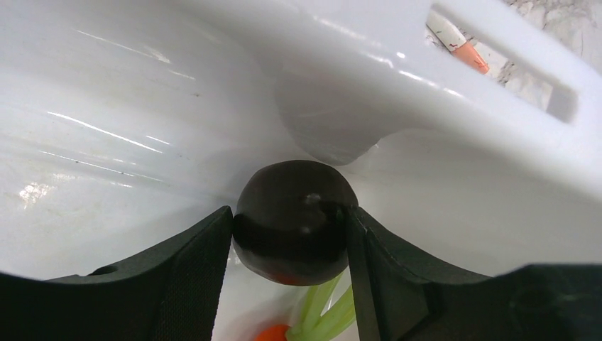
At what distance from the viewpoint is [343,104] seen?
0.196m

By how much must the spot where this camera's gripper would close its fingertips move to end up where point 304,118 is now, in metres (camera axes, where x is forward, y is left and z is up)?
(0.042, -0.008, 0.053)

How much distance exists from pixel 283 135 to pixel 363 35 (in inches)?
5.74

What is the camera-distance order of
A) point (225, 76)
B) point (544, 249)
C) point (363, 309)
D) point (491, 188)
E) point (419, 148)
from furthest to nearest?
point (544, 249) → point (491, 188) → point (419, 148) → point (225, 76) → point (363, 309)

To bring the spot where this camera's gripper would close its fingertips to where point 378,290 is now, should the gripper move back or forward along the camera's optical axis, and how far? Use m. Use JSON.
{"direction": "back", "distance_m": 0.064}

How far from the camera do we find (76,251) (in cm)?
15.6

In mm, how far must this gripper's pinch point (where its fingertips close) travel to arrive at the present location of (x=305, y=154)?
54

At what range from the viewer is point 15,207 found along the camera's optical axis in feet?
0.477

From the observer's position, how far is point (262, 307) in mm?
192

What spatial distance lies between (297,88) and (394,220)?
11.6cm

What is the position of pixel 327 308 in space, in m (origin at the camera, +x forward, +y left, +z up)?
(0.187, -0.015, -0.082)

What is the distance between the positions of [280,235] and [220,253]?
0.027 m

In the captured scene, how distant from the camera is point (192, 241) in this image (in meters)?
0.096

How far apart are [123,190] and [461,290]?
165 millimetres

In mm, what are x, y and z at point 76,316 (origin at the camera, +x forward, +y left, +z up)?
(49, 36, -23)

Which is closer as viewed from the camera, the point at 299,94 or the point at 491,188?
the point at 299,94

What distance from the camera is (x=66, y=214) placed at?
153 mm

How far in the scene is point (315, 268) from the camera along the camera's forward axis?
5.48 inches

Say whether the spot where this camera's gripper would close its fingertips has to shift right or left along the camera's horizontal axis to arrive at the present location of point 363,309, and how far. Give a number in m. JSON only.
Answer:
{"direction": "right", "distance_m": 0.028}

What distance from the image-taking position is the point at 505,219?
26.3 cm

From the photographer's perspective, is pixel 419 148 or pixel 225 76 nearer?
pixel 225 76

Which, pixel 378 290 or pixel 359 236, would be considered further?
pixel 359 236

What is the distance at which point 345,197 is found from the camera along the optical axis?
0.146 metres

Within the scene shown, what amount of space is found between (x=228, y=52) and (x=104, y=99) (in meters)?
0.068

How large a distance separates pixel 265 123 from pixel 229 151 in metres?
0.027

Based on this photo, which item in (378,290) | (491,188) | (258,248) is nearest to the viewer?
(378,290)

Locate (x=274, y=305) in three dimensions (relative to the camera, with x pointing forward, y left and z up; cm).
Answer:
(19.5, 1.9, -8.3)
